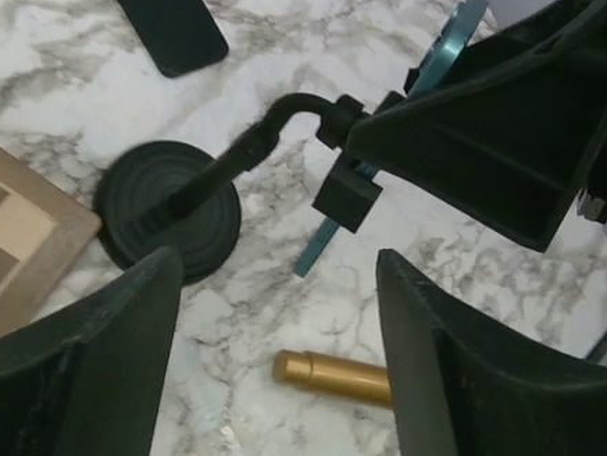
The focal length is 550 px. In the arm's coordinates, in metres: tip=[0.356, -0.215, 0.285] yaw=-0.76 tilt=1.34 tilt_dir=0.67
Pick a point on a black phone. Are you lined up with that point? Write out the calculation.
Black phone: pixel (165, 10)
Where the gripper would land if lowered vertically: (85, 363)
Gap right in the picture ≈ 0.016 m
Gap up in the picture ≈ 0.287 m
Picture right, in the arm's axes = (cos(yaw), sin(yaw)) = (cos(-0.76), sin(-0.76)) = (0.725, -0.689)
Picture up, in the arm's axes = (-sin(yaw), cos(yaw)) = (0.689, 0.725)
Move = gap right · picture right + gap up · picture up = 0.016 · (0.725, -0.689) + 0.287 · (0.689, 0.725) = (0.209, 0.197) m
Goal = tip + move = (0.356, -0.215) + (0.209, 0.197) = (0.565, -0.018) m
Distance to move = √(0.209² + 0.197²) = 0.287 m
Lined up (within 0.02 m)? 0.287 ≥ 0.02, so no
